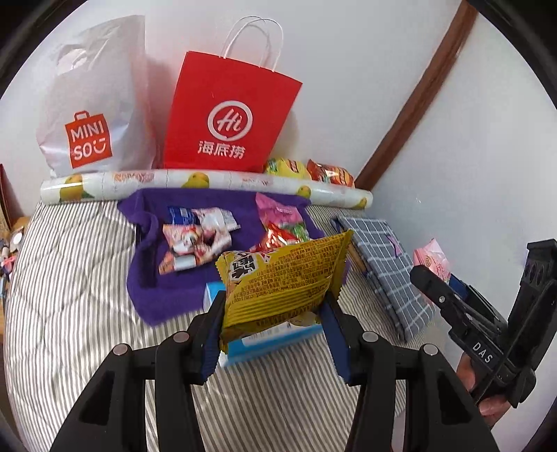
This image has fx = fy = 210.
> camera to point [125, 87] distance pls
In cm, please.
~19.7 centimetres
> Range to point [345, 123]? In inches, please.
~22.3 inches
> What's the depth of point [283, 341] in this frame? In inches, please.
~8.9 inches
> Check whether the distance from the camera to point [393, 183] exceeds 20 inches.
Yes
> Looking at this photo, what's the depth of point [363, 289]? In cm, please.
~41.8 centimetres
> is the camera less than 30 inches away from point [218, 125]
Yes
